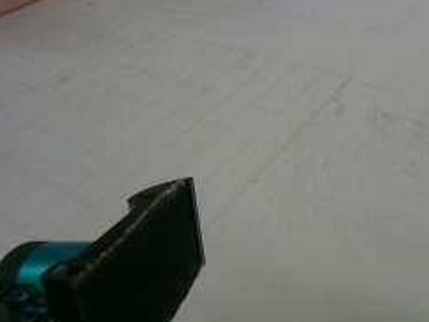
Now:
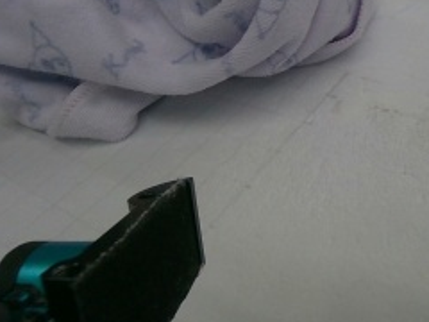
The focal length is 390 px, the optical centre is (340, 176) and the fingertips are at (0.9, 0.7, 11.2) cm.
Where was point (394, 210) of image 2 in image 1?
[391, 205]
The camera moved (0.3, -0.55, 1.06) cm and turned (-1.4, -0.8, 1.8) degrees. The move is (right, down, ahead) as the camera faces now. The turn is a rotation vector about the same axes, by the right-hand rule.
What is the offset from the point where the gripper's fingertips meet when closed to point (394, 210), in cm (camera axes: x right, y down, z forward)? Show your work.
In image 1: (391, 205)
Lens distortion: small
With the camera's turn undone = (391, 205) rotated by (1.4, 0.8, -1.8) degrees = (397, 194)
Shift in y = 194 - 210 = -16 px
Pixels from centre = 194 - 176 = 18 px
Depth = (focal length * move down - pixels from centre * move ahead) / shift = (390 * (-0.55) - 18 * 1.06) / (-16) = (-214.5 - 19.08) / (-16) = -233.58 / (-16) = 14.6 cm
Right of the camera = (x - centre x) * depth / focal length = (394 - 340) * 14.6 / 390 = 2.0 cm
Down from the camera = (y - centre y) * depth / focal length = (210 - 176) * 14.6 / 390 = 1.3 cm
Offset = (right, down, depth) - fingertips = (2.0, 1.3, 14.6) - (0.9, 0.7, 11.2) = (1.1, 0.6, 3.4) cm
Between the fingers? no
